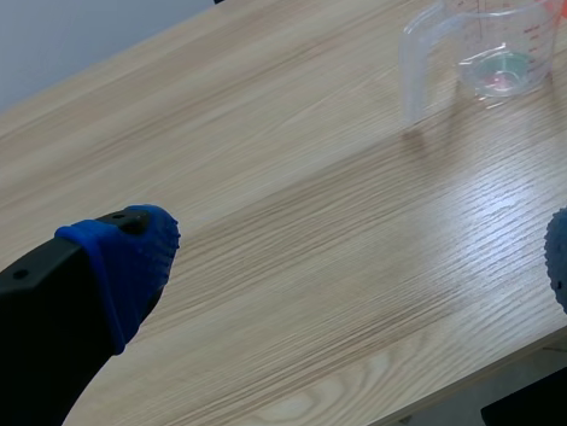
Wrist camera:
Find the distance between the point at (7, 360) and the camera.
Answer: 0.072m
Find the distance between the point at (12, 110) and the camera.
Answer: 0.675m
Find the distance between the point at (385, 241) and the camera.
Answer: 0.333m
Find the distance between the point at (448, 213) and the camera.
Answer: 0.328m
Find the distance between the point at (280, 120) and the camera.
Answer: 0.459m
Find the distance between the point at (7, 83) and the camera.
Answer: 0.704m
